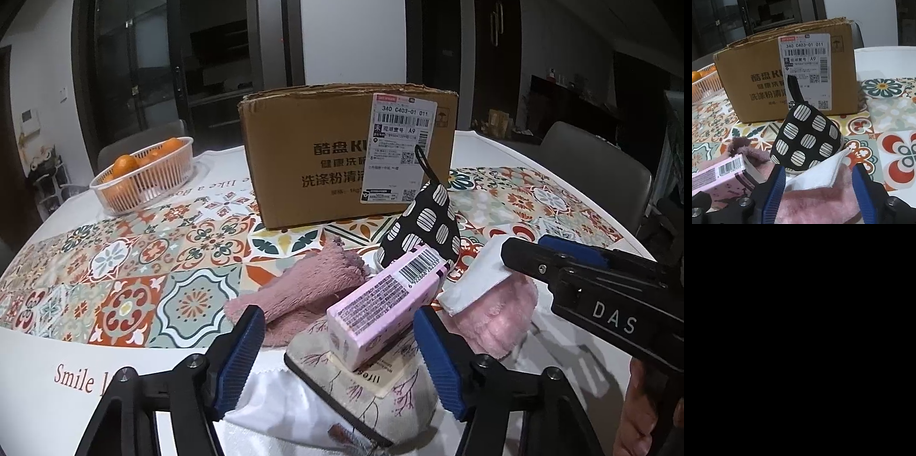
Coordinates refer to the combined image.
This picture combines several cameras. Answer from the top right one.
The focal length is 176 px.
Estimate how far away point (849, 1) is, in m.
1.13
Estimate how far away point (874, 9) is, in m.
1.14
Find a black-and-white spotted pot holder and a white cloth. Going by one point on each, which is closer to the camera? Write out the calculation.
Black-and-white spotted pot holder: pixel (807, 142), depth ≈ 20.4 cm
White cloth: pixel (816, 176), depth ≈ 12.9 cm
Depths: 12.9 < 20.4
Closer to the camera: white cloth
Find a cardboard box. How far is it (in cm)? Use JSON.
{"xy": [754, 58], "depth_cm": 24.4}
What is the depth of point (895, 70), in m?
0.42
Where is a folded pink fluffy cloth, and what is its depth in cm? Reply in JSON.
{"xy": [816, 210], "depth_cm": 12.6}
